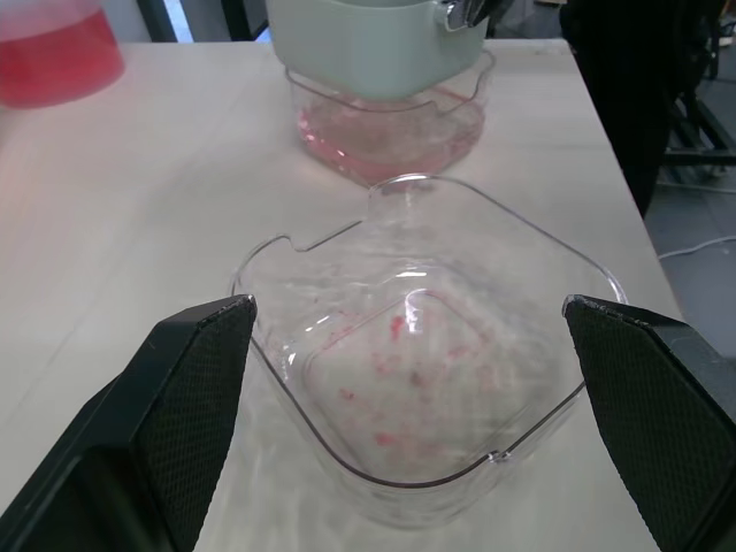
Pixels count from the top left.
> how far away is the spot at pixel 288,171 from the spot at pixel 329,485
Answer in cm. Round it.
28 cm
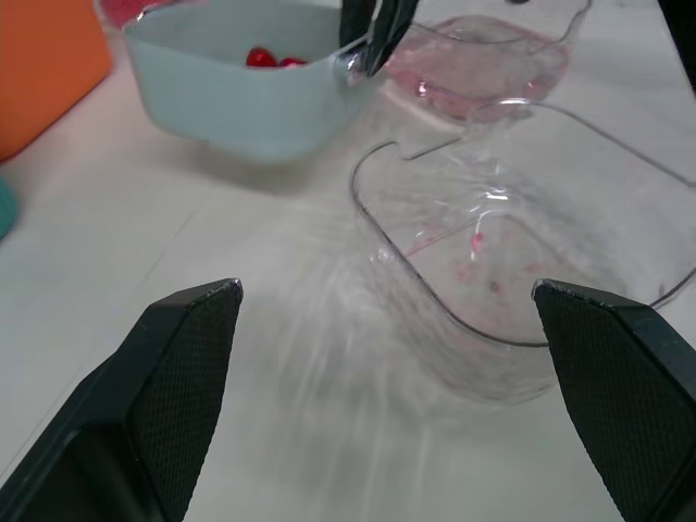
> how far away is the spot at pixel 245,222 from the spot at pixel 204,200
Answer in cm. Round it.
5 cm
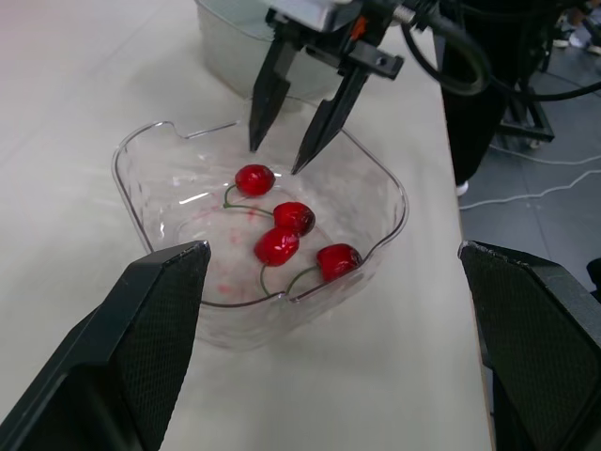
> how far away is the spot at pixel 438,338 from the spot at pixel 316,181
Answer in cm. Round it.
16 cm
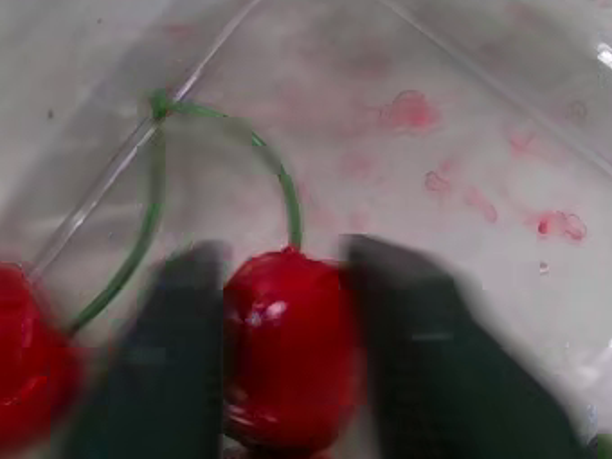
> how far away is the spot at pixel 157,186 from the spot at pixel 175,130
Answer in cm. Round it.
1 cm
